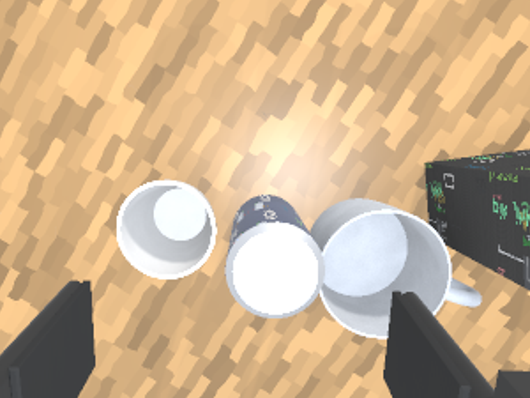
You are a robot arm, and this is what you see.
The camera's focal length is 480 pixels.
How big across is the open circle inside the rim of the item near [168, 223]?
2.4 inches
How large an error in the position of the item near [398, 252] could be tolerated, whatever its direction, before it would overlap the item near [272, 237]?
0.2 inches
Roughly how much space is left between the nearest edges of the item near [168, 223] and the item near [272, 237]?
0.4 inches
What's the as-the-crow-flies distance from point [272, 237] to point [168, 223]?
6.0 inches
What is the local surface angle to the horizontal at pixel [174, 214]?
0°
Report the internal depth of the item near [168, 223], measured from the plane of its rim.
2.6 inches
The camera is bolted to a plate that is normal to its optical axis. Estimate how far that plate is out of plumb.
83°
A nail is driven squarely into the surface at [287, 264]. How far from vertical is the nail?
0°
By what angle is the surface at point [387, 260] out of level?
0°
